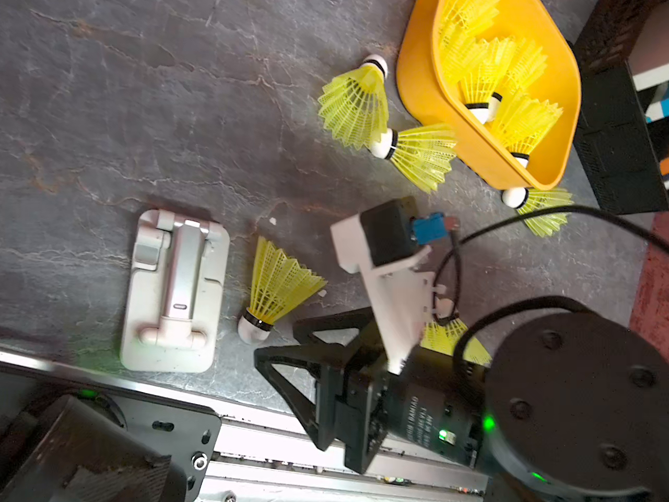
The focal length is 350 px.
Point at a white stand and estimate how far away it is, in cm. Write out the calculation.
Pixel: (181, 245)
Edges: (165, 371), (185, 216)
Span in pixels = √((185 − 165)² + (371 − 216)²) = 156 px
True span ≈ 10.8 cm
Depth = focal length × true span / span in pixels = 350 × 10.8 / 156 = 24.2 cm
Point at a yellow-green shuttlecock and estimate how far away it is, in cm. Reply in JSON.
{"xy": [418, 149], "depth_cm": 34.1}
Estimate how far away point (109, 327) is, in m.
0.253
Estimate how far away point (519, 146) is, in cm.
44.0
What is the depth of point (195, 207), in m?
0.277
